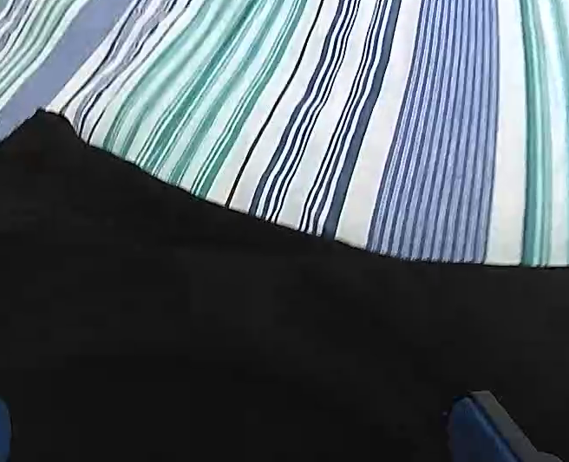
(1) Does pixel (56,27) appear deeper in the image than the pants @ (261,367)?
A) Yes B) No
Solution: A
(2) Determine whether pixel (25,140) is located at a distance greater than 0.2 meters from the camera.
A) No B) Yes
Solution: B
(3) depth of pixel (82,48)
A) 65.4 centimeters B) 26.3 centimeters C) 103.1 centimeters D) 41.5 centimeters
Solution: D
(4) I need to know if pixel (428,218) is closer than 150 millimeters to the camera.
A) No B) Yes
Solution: A
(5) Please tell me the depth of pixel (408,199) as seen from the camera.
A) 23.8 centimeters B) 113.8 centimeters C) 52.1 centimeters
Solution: A
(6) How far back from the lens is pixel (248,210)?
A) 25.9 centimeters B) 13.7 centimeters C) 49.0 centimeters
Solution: A
